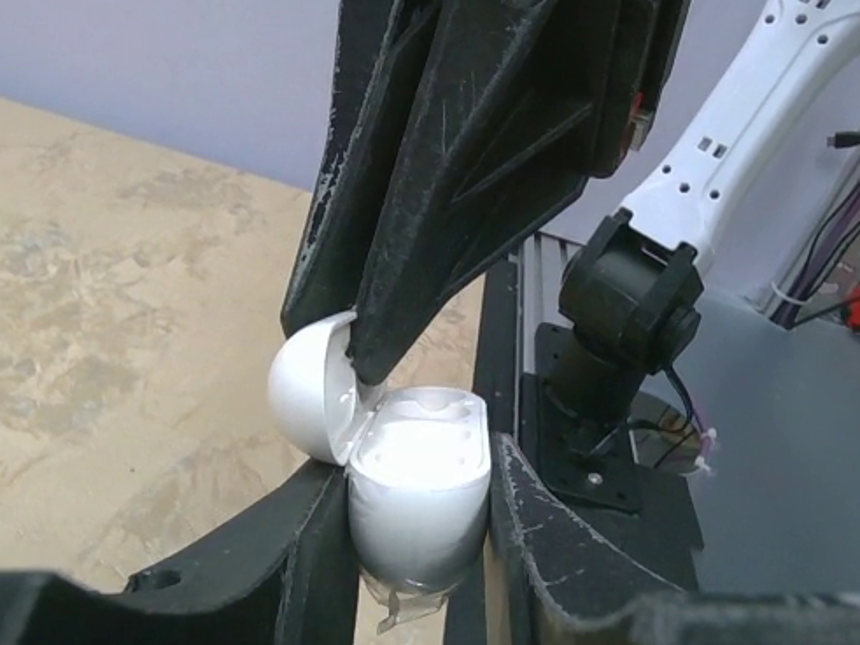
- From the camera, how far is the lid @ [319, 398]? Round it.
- 11 centimetres
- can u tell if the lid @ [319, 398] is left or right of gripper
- left
